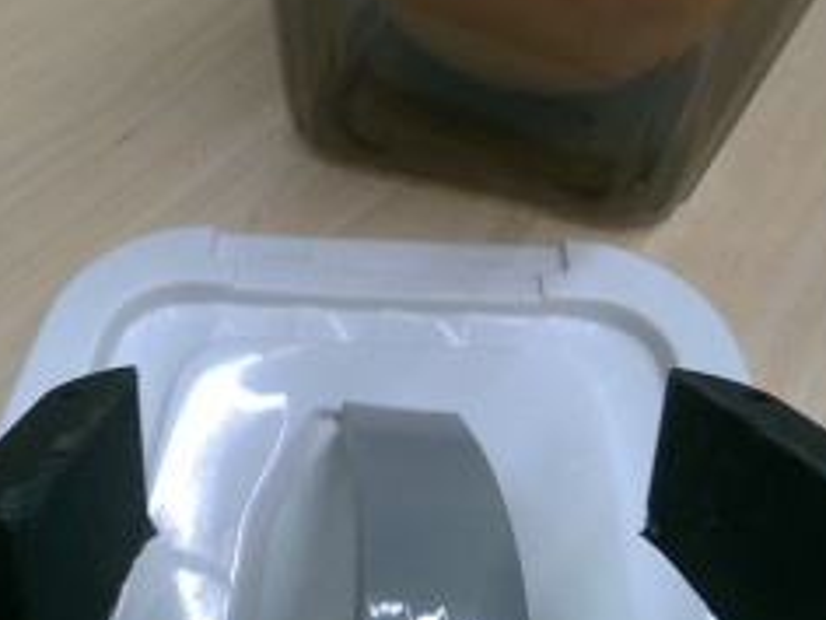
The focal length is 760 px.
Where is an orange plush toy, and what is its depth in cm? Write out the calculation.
Position in the image: (551, 19)
Opposite edges: (393, 19), (715, 19)
Span in pixels = 715 - 393 = 322 px
Real span ≈ 7.3 cm
Depth = focal length * real span / span in pixels = 760 * 7.3 / 322 = 17.2 cm
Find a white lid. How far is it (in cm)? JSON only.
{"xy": [274, 327], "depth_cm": 19.6}
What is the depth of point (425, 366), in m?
0.19
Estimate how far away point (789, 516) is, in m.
0.08
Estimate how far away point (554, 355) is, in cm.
19.2
